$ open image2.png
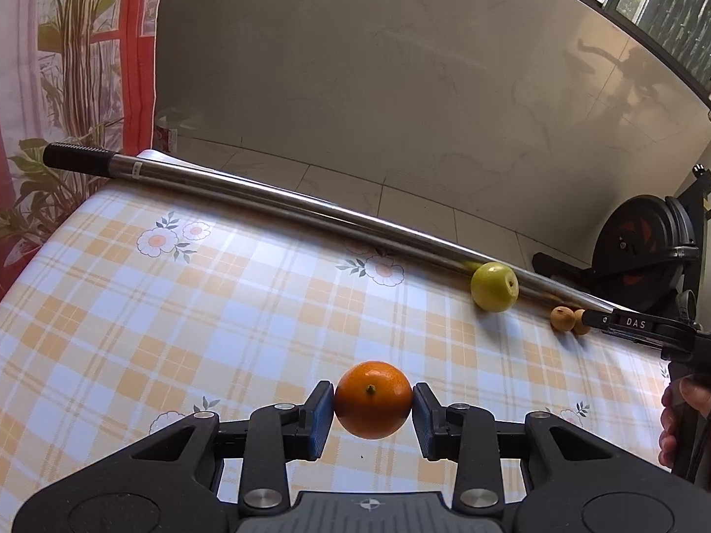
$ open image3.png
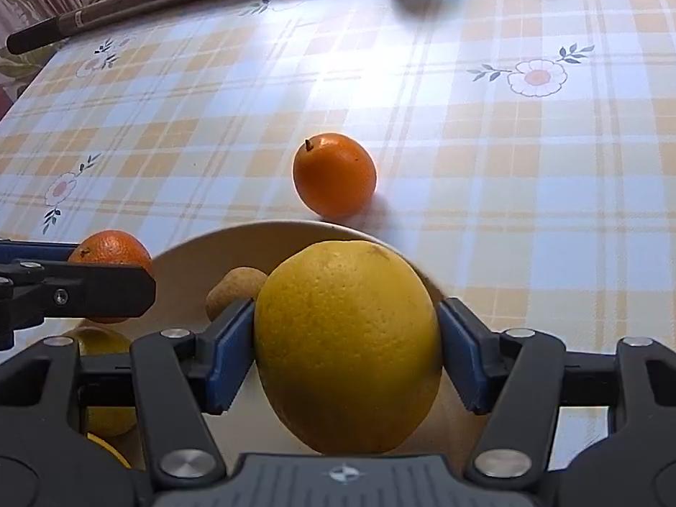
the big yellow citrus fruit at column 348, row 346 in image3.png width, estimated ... 0.046m.
